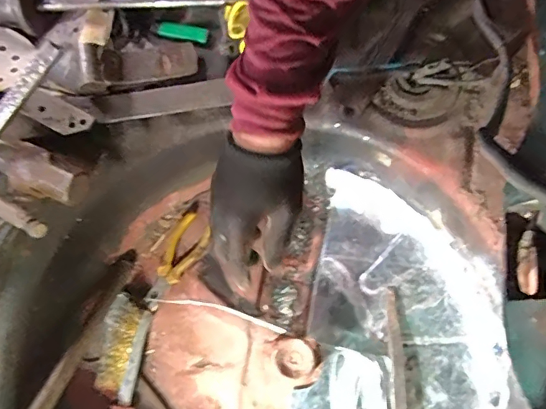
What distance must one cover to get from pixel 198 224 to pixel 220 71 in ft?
0.770

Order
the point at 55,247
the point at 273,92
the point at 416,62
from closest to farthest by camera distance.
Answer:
the point at 273,92, the point at 55,247, the point at 416,62

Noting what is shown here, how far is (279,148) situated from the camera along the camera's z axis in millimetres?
428

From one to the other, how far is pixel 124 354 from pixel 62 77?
0.385m

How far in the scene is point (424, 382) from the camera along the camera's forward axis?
65.6 centimetres

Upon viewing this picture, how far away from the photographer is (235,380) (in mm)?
640

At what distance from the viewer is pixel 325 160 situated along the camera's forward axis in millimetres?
734

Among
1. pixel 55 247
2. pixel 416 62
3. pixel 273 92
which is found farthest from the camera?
pixel 416 62

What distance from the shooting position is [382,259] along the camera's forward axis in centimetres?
70.7

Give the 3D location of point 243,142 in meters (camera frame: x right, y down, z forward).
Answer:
(-0.027, -0.057, 0.433)

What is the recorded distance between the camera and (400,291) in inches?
27.09

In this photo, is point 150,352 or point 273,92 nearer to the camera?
point 273,92

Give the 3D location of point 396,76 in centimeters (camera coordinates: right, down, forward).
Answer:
(16.7, -17.4, 65.0)

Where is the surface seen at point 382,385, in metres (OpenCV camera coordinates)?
(0.144, 0.239, 0.632)

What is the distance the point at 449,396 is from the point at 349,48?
1.624 feet

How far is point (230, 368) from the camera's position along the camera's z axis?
645 millimetres

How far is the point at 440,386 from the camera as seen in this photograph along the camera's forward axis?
65.0cm

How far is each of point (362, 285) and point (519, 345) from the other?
0.345 metres

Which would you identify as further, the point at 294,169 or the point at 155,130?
the point at 155,130

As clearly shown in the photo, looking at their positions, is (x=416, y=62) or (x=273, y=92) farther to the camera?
(x=416, y=62)

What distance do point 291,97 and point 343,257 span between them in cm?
35.5

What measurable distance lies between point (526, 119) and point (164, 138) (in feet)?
1.578

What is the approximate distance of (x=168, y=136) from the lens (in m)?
0.640
